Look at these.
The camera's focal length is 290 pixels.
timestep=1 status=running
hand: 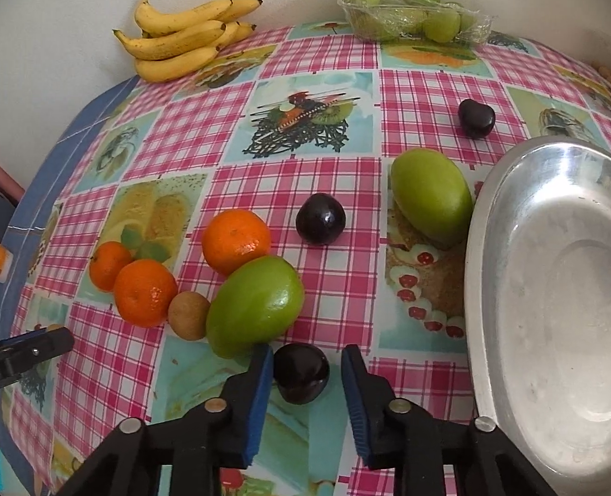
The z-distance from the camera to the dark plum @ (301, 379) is one hundred ten millimetres.
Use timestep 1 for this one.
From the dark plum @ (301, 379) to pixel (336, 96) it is two hundred eighteen millimetres.
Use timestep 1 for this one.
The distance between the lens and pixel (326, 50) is two hundred seventy-four millimetres.
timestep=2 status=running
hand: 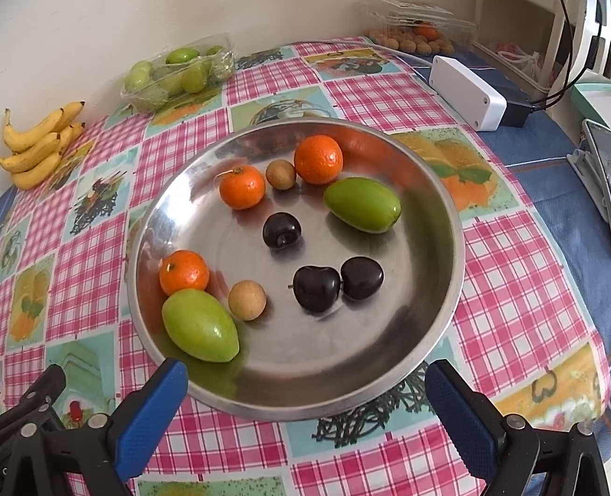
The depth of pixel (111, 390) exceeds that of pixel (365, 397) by forty-three millimetres.
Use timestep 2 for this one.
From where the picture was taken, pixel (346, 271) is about one hundred seventy-four millimetres away.
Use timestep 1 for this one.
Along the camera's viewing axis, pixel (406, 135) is one hundred eighty-five millimetres out.
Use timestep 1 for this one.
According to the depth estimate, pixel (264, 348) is one hundred eleven millimetres from the camera.
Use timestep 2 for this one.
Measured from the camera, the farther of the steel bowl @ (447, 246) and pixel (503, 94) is pixel (503, 94).
